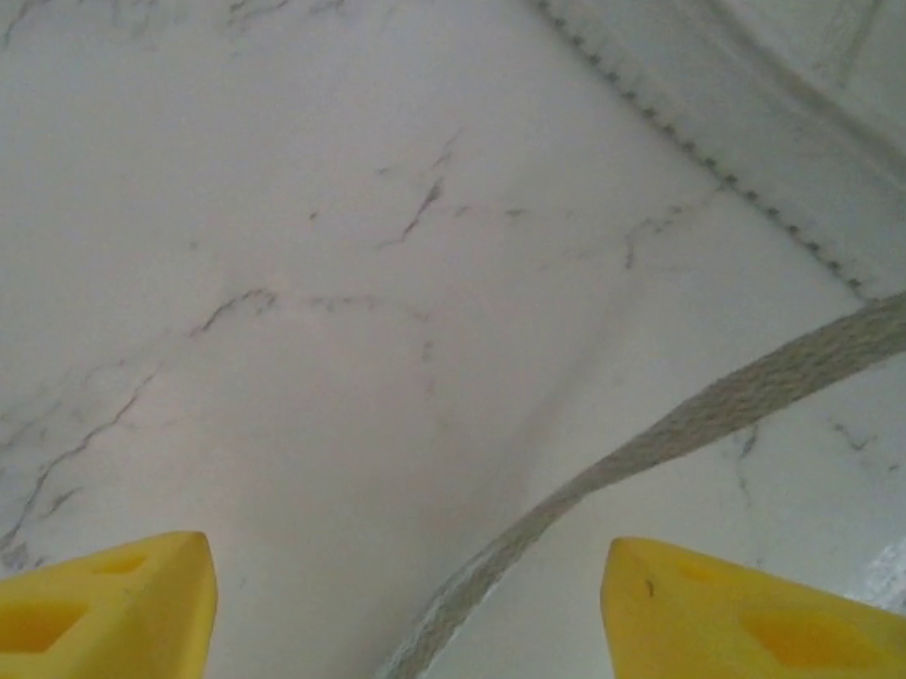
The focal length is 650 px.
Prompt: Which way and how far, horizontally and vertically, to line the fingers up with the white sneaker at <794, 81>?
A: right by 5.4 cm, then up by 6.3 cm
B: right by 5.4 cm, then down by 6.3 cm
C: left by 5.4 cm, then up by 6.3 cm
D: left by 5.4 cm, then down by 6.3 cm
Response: A

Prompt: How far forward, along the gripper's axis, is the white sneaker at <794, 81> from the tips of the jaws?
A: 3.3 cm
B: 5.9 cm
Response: A

